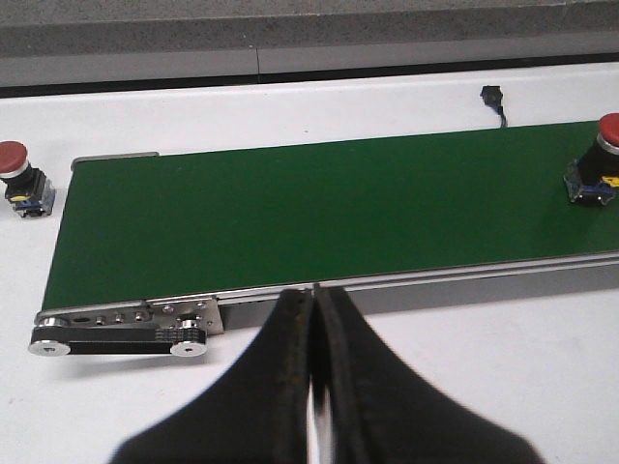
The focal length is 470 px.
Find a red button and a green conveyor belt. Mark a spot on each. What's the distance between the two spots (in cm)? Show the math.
Red button: at (14, 154), depth ≈ 43.3 cm
Green conveyor belt: at (158, 226), depth ≈ 39.6 cm
Offset in the image plane ≈ 15.5 cm
Depth offset = 43.3 - 39.6 = 3.7 cm
Total distance = sqrt(offset in the image plane^2 + depth offset^2) = sqrt(15.5^2 + 3.7^2) = 15.9 cm
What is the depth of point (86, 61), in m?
0.564
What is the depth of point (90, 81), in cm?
59.3
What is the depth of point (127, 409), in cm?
37.4
